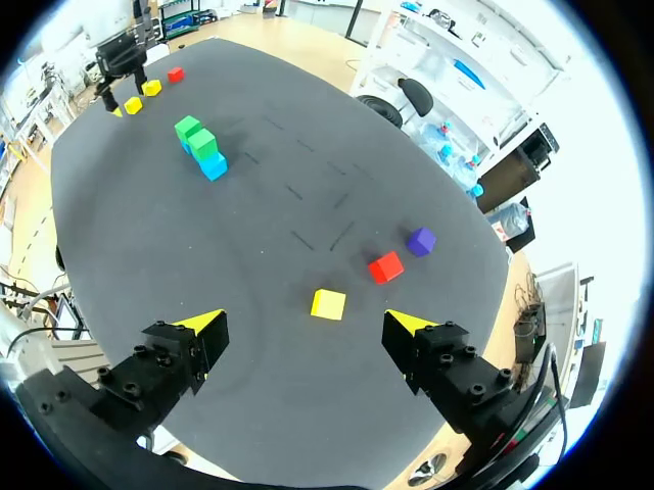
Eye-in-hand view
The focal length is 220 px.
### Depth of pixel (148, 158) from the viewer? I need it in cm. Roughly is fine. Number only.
28

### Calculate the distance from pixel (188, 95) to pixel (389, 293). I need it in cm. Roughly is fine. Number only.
55

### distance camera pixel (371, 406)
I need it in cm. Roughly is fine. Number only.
22

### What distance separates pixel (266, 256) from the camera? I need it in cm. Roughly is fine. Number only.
27

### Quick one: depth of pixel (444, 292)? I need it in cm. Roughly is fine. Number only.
30

